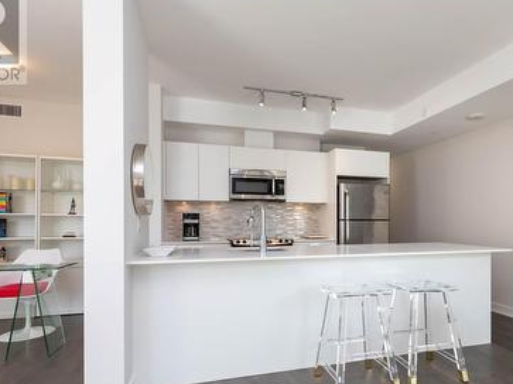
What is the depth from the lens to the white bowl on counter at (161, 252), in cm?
247.3
